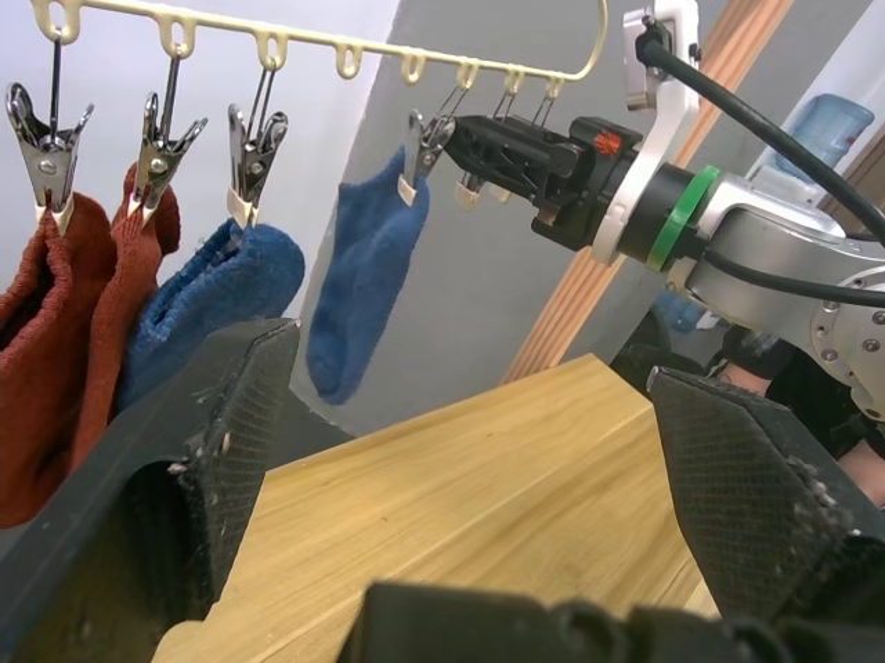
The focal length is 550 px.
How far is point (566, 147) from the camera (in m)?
0.244
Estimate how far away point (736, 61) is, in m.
0.530
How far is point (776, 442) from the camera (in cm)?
7.3
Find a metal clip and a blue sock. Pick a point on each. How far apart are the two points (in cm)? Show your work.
Metal clip: pixel (253, 155), depth ≈ 23.7 cm
Blue sock: pixel (244, 275), depth ≈ 23.1 cm
Difference in the image plane ≈ 5.3 cm
Depth difference = 23.7 - 23.1 = 0.6 cm
Distance = √(difference in the image plane² + depth difference²) = √(5.3² + 0.6²) = 5.3 cm
